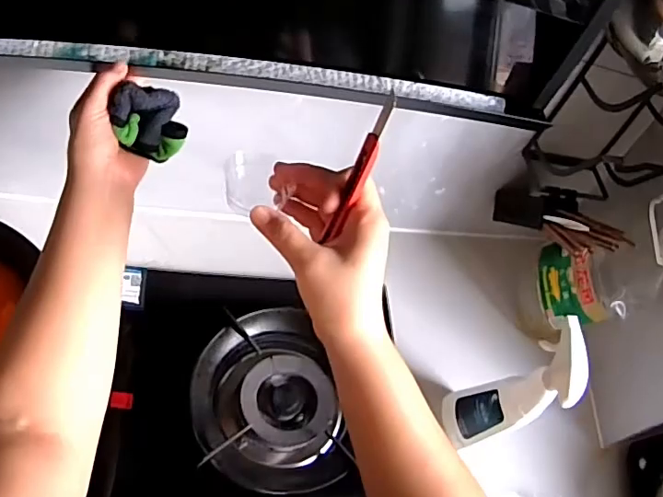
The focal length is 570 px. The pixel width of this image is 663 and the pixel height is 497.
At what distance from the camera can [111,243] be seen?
1.357 feet

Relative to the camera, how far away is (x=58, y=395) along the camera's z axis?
334 mm

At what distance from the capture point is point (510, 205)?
0.89 metres

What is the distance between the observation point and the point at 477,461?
0.76 meters

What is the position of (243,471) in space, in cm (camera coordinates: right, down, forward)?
(-9.4, 27.3, 65.0)

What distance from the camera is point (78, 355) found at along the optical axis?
358mm

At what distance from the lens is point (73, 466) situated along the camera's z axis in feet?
1.06

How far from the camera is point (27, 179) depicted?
761mm

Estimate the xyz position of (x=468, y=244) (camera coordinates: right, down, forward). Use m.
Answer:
(0.226, -0.003, 0.913)

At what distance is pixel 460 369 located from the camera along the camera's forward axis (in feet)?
2.72

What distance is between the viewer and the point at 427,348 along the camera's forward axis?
2.765ft
